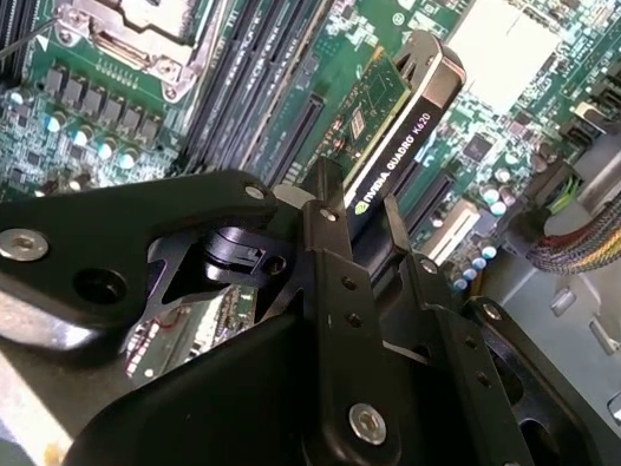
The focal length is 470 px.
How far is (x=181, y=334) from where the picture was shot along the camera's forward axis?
0.832ft

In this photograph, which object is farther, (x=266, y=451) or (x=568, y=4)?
(x=568, y=4)

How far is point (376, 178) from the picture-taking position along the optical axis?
13.9cm

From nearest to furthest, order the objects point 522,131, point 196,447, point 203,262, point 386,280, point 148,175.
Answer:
point 196,447 → point 203,262 → point 386,280 → point 522,131 → point 148,175

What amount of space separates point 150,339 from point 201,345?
0.03 metres

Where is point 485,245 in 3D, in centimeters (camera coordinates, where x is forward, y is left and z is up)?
(26.4, -10.1, -0.7)

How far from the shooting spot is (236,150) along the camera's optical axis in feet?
0.83

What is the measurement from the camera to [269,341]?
79mm

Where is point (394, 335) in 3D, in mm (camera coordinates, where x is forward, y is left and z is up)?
(111, -20, -24)

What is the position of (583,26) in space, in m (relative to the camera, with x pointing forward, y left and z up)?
(0.209, -0.129, 0.097)

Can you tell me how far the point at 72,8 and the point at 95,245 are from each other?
0.655 ft

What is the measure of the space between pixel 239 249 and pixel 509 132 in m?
0.18

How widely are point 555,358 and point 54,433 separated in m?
0.21

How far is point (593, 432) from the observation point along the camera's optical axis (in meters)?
0.09

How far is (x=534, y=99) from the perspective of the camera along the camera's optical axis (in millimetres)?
227

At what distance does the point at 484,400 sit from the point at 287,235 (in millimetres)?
56

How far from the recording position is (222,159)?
10.00 inches

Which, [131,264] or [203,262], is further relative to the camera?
[203,262]

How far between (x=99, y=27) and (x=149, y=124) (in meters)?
0.05

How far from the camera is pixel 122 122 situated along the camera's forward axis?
0.810 feet

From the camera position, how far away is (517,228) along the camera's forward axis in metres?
0.21

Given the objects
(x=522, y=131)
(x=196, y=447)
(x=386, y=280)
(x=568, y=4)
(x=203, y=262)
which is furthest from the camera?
(x=522, y=131)

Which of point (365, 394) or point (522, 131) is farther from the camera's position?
point (522, 131)
